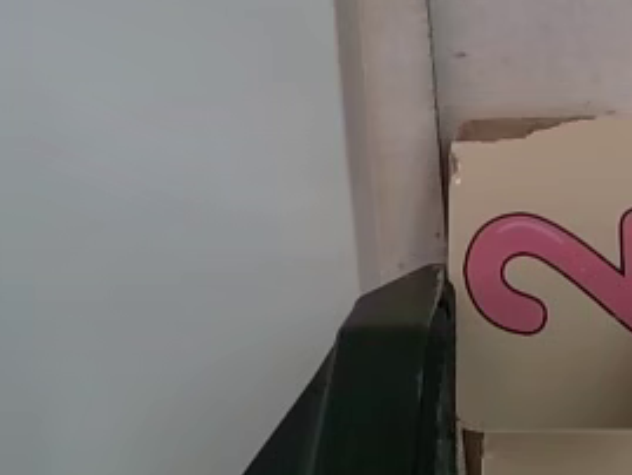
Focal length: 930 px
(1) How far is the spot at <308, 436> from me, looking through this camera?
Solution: 7.2 cm
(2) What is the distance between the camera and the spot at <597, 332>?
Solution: 9.3 cm
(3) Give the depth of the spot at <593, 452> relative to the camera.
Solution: 10.9 cm
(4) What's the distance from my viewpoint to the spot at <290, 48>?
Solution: 10.9 cm
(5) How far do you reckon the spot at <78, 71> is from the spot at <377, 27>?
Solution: 3.5 cm
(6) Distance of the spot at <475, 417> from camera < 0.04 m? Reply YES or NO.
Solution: NO
